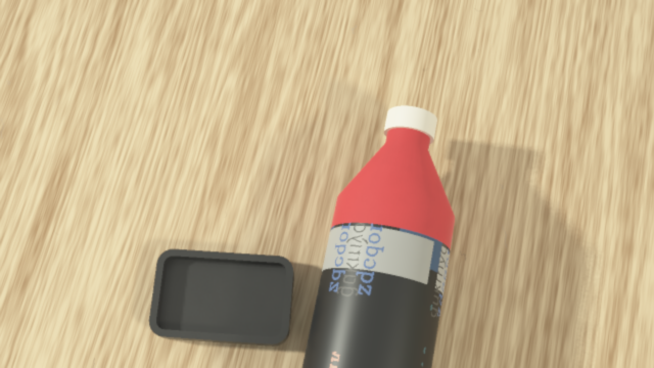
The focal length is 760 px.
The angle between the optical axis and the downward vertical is 17 degrees.
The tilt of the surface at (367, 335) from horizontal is 6 degrees.
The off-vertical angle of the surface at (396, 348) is 69 degrees.
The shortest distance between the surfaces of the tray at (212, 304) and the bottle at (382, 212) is 1.8 cm.
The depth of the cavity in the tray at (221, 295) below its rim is 0.9 cm.
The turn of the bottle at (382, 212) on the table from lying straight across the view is 79 degrees.
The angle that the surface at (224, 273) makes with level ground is 0 degrees.
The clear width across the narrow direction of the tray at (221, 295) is 4.3 cm.
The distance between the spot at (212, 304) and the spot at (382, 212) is 12.4 cm.
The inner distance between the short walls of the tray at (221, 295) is 7.3 cm.
